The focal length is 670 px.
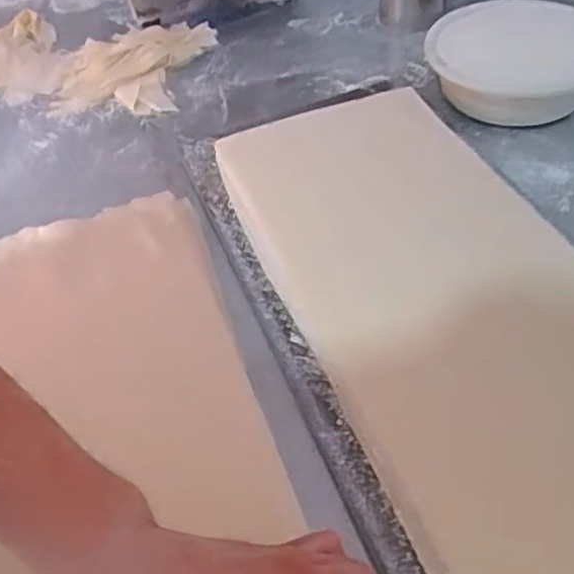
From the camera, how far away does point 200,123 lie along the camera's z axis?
788 millimetres

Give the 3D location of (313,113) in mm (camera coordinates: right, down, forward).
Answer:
(29, -186, 721)

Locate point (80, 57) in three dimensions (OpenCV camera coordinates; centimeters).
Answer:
(-27.6, -30.8, 91.4)

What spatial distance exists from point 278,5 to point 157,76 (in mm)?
274

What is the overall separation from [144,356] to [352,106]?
35.6 cm

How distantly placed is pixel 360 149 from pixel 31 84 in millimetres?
472

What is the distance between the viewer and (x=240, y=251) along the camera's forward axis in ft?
1.987

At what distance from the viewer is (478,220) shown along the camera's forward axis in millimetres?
575

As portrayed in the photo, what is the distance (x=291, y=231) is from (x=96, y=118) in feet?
1.137

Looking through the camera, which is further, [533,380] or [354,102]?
[354,102]

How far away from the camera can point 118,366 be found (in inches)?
21.21

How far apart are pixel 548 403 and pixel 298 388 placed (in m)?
0.178

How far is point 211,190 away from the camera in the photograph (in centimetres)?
66.8

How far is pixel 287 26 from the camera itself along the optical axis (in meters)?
0.944

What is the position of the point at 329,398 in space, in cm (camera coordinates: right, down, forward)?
(3.1, 8.1, 48.2)

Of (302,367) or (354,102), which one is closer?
(302,367)

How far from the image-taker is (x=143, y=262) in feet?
1.988

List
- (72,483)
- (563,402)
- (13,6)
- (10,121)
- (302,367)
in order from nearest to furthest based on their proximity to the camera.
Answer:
(72,483) < (563,402) < (302,367) < (10,121) < (13,6)

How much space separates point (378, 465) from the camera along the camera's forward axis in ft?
1.435

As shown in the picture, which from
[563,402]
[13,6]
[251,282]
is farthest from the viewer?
[13,6]

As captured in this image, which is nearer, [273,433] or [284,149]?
[273,433]

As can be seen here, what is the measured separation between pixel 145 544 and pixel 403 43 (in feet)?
2.445

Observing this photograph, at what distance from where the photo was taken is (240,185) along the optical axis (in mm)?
666
